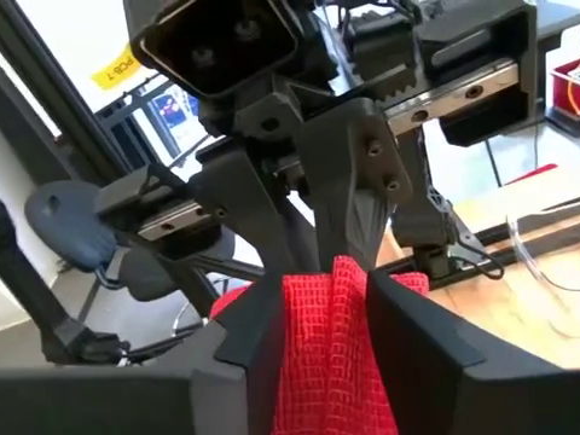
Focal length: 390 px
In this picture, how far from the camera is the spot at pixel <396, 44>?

around 14.3 cm

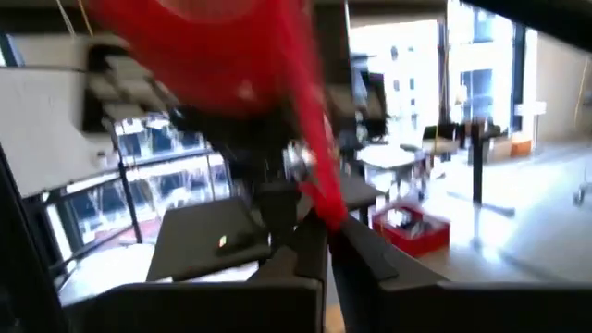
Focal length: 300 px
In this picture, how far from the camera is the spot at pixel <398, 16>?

around 364.8 cm

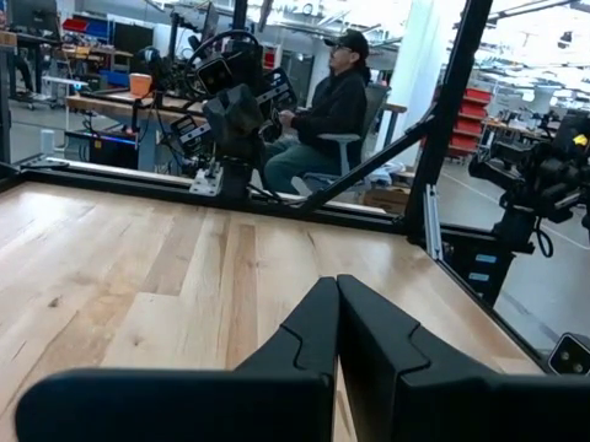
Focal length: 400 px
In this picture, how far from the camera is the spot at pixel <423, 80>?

around 410.6 cm

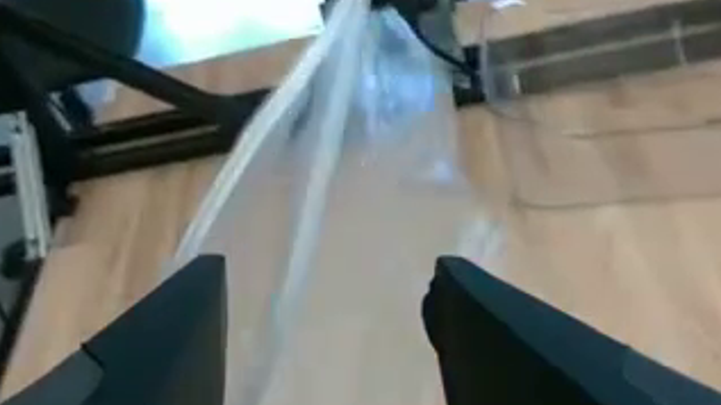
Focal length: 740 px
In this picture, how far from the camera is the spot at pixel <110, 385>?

around 6.6 cm

